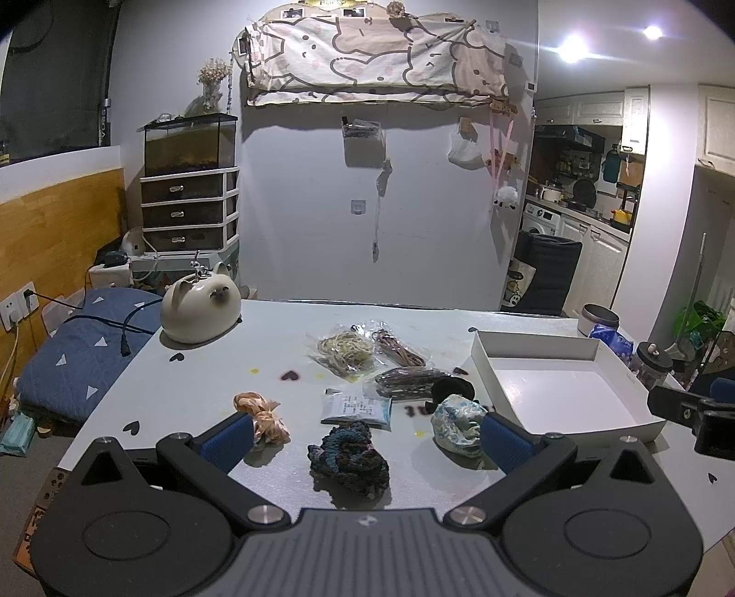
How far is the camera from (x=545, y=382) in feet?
1.881

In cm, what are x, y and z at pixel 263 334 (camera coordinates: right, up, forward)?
(-20.0, 0.2, 65.0)

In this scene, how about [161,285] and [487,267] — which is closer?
[161,285]

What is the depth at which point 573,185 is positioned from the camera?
264.2cm

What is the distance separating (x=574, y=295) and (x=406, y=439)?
2.551m

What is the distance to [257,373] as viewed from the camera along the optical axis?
21.51 inches

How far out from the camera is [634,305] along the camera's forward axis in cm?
166.3

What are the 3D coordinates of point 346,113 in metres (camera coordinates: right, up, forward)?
(-0.074, 0.815, 1.063)

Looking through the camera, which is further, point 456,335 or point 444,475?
point 456,335

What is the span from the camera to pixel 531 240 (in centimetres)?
138.6

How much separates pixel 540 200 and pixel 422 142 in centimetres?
225.5

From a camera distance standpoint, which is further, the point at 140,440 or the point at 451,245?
the point at 451,245

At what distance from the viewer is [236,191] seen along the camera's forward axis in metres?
1.147

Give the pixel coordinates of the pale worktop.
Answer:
[193,391]

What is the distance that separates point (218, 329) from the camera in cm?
61.9

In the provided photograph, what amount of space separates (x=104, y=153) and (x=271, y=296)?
99.7 cm

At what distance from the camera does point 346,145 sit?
1133mm

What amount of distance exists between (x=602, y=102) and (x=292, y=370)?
9.598 ft
